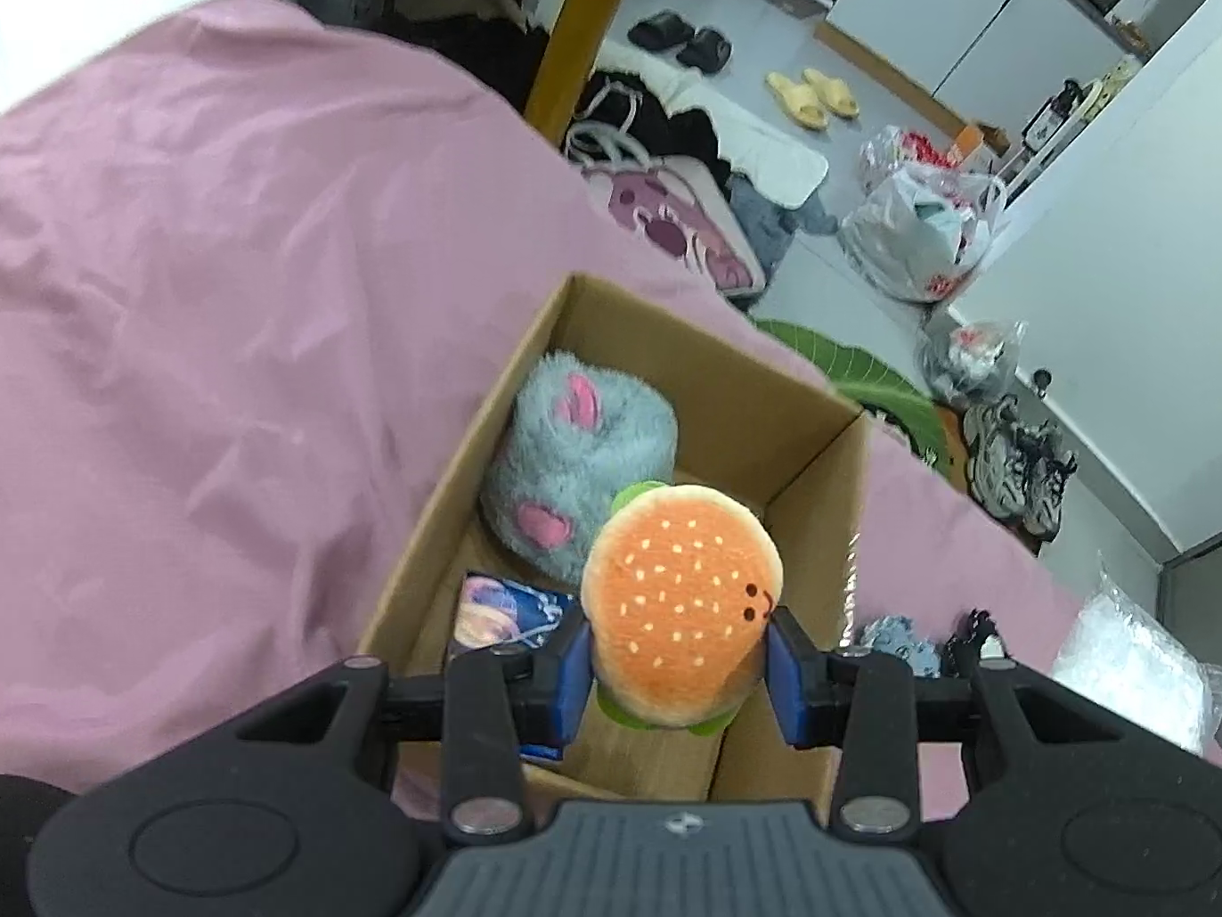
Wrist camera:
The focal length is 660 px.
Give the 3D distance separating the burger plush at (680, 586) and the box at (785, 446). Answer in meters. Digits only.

0.192

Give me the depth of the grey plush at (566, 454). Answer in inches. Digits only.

9.5

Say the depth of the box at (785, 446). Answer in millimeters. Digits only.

311

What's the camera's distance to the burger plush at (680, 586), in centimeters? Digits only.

12.8

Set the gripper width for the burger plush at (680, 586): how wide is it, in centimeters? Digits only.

3.8

